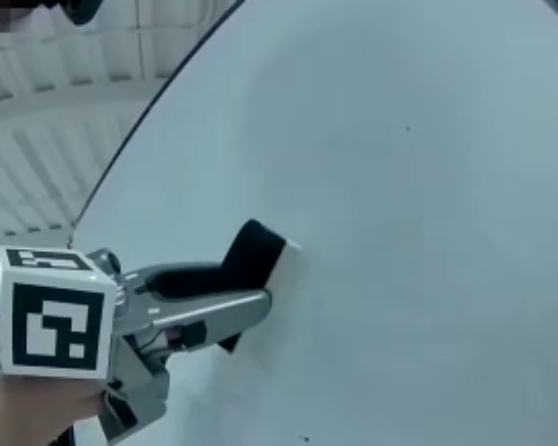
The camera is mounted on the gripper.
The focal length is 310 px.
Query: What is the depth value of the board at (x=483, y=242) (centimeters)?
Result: 18.8
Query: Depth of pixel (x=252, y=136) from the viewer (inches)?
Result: 14.8
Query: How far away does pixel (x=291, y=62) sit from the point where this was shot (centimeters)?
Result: 37.2
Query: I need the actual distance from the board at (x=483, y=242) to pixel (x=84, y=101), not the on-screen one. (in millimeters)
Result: 2403
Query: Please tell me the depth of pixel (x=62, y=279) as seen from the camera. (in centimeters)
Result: 14.7
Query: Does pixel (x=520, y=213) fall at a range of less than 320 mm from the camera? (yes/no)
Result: Yes.
